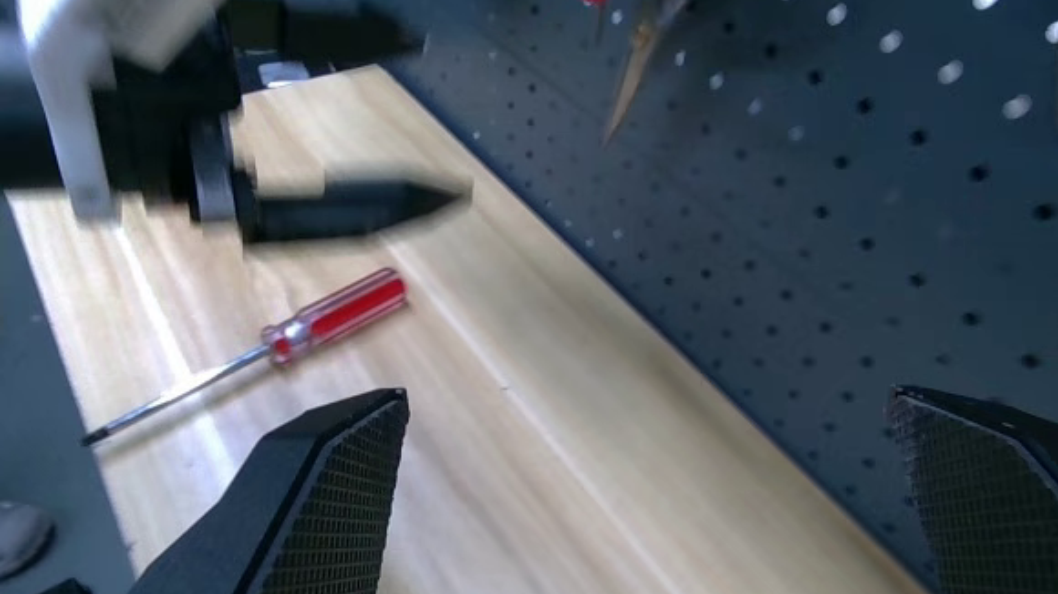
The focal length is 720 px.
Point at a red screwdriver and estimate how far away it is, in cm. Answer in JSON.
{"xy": [374, 297], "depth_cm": 41.4}
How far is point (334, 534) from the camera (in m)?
0.076
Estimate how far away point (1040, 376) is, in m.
0.242
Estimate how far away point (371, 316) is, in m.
0.414
